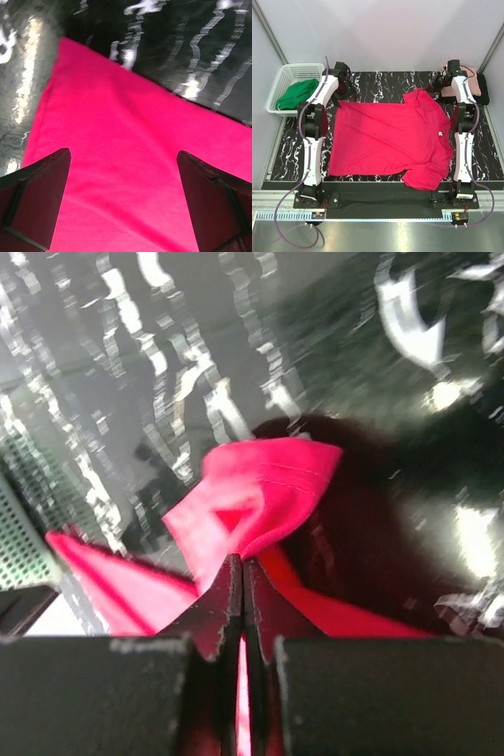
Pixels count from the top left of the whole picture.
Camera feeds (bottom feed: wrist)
In terms of depth, which comes first from the camera: the spot at pixel x=27, y=628 or the sleeve located at x=260, y=489? Reply in plain English.
The sleeve located at x=260, y=489 is closer to the camera.
Let me know the depth of the spot at pixel x=50, y=579. Reply in plain English.
25.9 in, roughly.
Depth of the spot at pixel x=431, y=563 from the viewer? Reply in plain English.
About 5.6 in from the camera.
What depth would a depth sensor at the camera report for the spot at pixel x=330, y=529? Reply in plain English.
It's about 6.7 in away.
Estimate depth: the spot at pixel x=460, y=441. Reply in plain English.
I'd say 4.5 in.
Find the depth of the spot at pixel x=403, y=359. Reply in plain English.
That's 4.5 in.
I'd like to know the distance between the spot at pixel x=330, y=529 and the sleeve located at x=260, y=489. Reply in plain English.
Estimated: 1.4 in.
How far does the camera sit from the spot at pixel x=312, y=584? Reply in plain English.
7.8 in from the camera.
